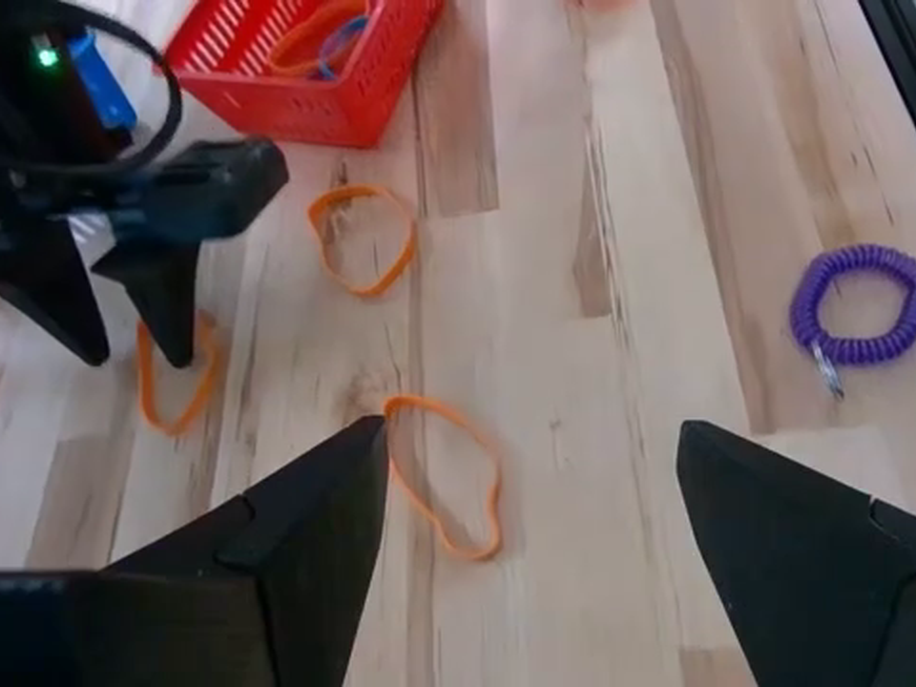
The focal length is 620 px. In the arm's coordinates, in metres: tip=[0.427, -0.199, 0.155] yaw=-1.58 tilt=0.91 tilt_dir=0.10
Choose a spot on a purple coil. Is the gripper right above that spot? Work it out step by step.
Purple coil: at (850, 352)
Going straight down, the gripper lands at: (559, 592)
Gap right in the picture ≈ 0.112 m
Gap up in the picture ≈ 0.077 m
Picture right, in the arm's axes = (cos(yaw), sin(yaw)) = (cos(-1.58), sin(-1.58)) = (-0.009, -1.000)
Picture up, in the arm's axes = (-sin(yaw), cos(yaw)) = (1.000, -0.009)
Move = gap right · picture right + gap up · picture up = 0.112 · (-0.009, -1.000) + 0.077 · (1.000, -0.009) = (0.076, -0.113) m
Target = tip + move = (0.427, -0.199) + (0.076, -0.113) = (0.503, -0.312) m
Distance to move = √(0.076² + (-0.113)²) = 0.136 m
Lined up (within 0.02 m)? 0.136 ≥ 0.02, so no
